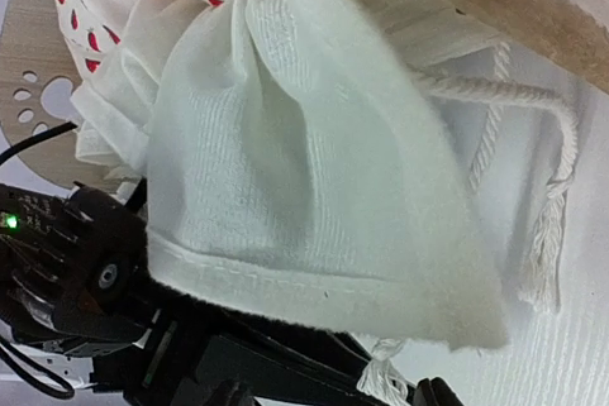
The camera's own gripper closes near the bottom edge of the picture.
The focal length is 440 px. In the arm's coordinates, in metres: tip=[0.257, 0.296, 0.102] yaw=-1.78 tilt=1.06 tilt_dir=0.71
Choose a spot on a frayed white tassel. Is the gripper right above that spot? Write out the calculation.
Frayed white tassel: pixel (382, 381)
Going straight down, the gripper lands at: (553, 317)
Offset right in the picture ≈ -0.019 m
Offset up in the picture ≈ -0.008 m
Picture right, in the arm's axes = (cos(yaw), sin(yaw)) = (cos(-1.78), sin(-1.78)) = (-0.208, -0.978)
Picture up, in the arm's axes = (-sin(yaw), cos(yaw)) = (0.978, -0.208)
Move = offset right × picture right + offset up × picture up = -0.019 × (-0.208, -0.978) + (-0.008) × (0.978, -0.208) = (-0.004, 0.020) m
New position = tip + move = (0.257, 0.296) + (-0.004, 0.020) = (0.253, 0.316) m
Length of the move = √((-0.004)² + 0.020²) = 0.02040 m
Lined up (within 0.02 m)? 0.02040 ≥ 0.02, so no
